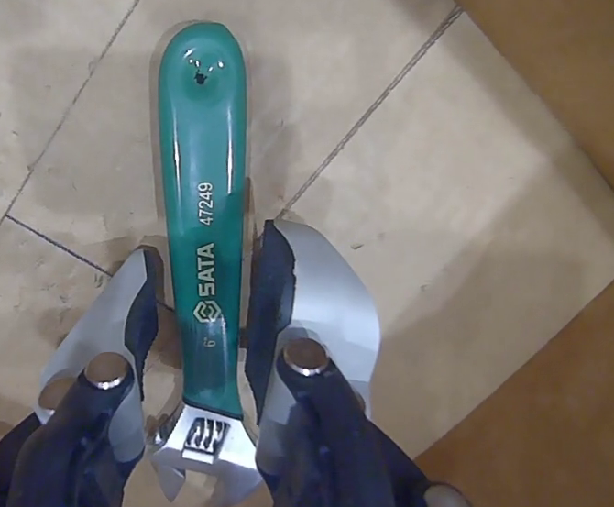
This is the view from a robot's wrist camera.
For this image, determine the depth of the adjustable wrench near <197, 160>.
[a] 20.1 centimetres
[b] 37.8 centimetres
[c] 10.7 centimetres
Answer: [c] 10.7 centimetres
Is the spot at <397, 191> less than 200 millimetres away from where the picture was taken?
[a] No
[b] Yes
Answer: [b] Yes
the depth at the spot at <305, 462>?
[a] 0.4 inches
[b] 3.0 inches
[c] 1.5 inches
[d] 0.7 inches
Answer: [b] 3.0 inches
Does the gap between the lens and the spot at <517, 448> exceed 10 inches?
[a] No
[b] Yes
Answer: [a] No
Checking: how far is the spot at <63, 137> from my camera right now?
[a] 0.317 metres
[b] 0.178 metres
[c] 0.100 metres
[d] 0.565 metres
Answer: [c] 0.100 metres
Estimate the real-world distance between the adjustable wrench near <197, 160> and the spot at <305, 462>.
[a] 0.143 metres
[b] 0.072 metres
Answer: [b] 0.072 metres
